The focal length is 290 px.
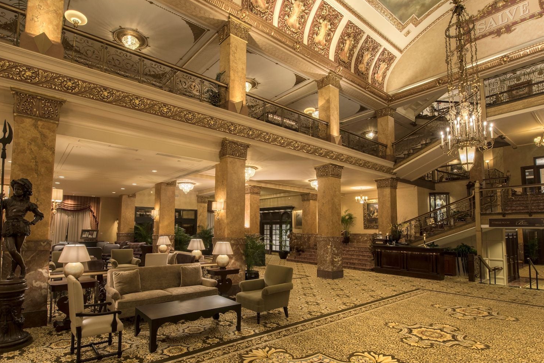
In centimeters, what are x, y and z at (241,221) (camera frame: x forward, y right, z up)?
(737, -81, -105)

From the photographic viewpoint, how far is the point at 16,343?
3.44 m

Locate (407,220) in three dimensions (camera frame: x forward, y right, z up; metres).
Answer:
(12.68, 5.63, -1.73)

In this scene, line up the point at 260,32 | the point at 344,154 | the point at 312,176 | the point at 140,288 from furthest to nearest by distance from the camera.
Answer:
the point at 312,176 → the point at 344,154 → the point at 260,32 → the point at 140,288

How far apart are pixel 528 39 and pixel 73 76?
518 inches

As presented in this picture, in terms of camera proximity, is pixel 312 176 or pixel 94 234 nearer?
pixel 312 176

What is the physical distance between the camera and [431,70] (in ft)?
39.8

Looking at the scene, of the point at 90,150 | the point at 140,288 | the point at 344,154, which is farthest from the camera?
the point at 344,154

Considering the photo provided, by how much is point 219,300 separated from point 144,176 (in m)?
7.67

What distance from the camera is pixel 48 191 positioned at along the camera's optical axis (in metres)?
4.65

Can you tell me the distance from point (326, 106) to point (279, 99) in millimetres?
2929

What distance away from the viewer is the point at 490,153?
15061 millimetres

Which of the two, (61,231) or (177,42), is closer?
(177,42)

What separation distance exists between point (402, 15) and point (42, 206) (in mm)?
12492

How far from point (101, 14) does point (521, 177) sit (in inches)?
773

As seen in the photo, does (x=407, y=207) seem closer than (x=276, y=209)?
Yes

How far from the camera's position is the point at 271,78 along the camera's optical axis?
36.8 feet

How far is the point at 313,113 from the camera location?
13870 millimetres

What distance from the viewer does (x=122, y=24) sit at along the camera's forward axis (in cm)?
819

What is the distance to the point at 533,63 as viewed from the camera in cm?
1087

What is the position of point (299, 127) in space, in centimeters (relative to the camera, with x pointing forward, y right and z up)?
(1003, 87, 172)

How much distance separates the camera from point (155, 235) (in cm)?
1210

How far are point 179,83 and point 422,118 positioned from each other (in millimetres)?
13537
